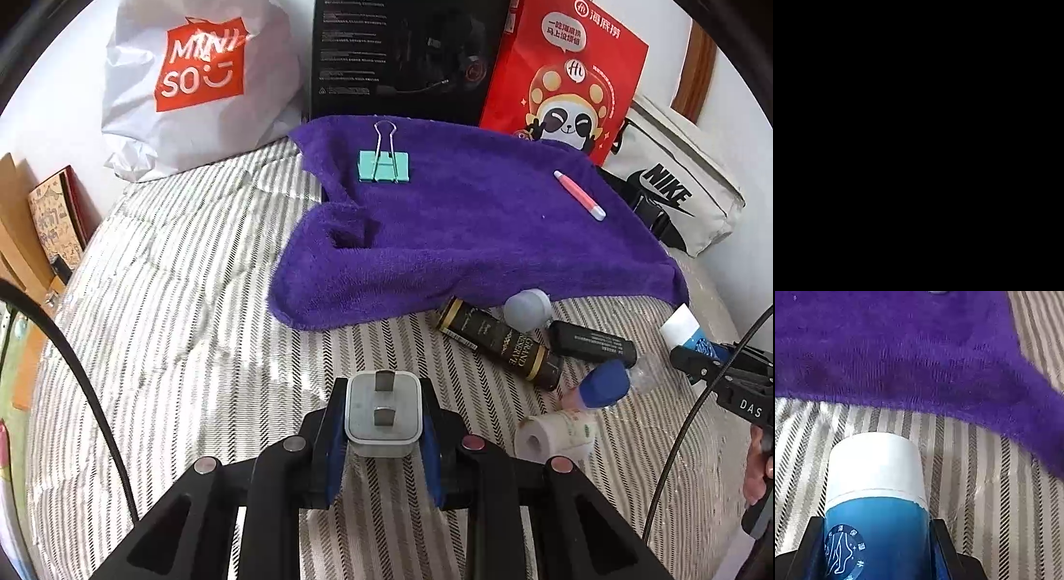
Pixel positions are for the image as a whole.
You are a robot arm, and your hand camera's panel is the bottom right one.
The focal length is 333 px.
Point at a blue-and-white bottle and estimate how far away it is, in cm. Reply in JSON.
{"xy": [877, 540], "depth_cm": 9.4}
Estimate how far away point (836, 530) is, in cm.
10.0
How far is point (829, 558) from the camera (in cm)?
9.8
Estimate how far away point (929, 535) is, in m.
0.105
